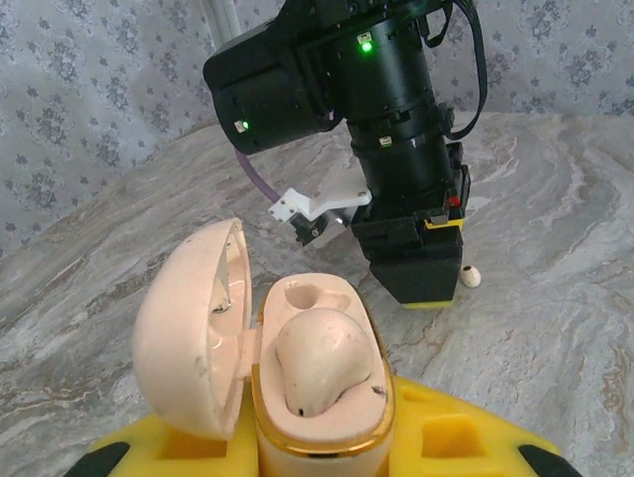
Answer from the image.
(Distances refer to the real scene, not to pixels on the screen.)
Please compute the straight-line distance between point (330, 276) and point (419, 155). 18 cm
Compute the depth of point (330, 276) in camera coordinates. 10 cm
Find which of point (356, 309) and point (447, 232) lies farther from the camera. point (447, 232)
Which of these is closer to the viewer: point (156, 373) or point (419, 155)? point (156, 373)
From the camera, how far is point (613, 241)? 36 cm
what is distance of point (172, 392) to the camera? 6 cm
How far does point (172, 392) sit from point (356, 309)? 4 cm
